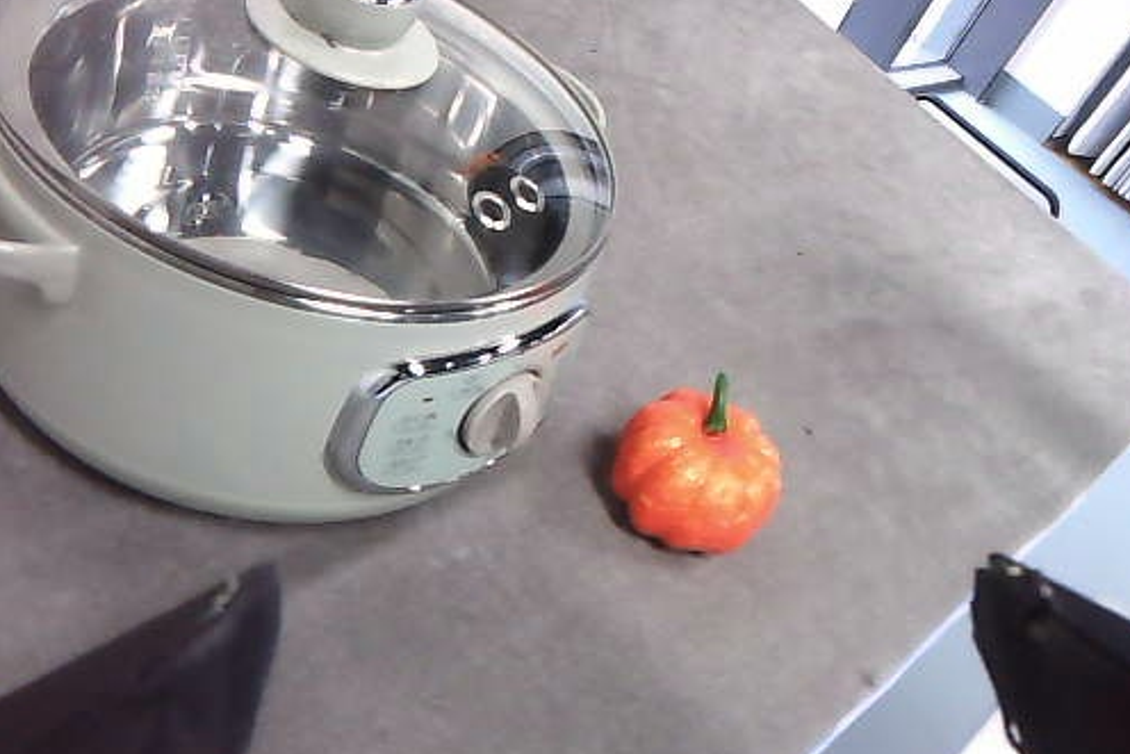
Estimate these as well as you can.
Operator: Tell me how wide the knob at x=506, y=415 is. (Unit: cm) Just the number.
Robot: 3.9
Operator: I want the one farther from the camera, the knob at x=506, y=415 or the lid at x=329, y=176.
Robot: lid
Operator: Give me the range from the camera to the pot at x=274, y=244. (Unit: cm) Just the number.
Robot: 51.0
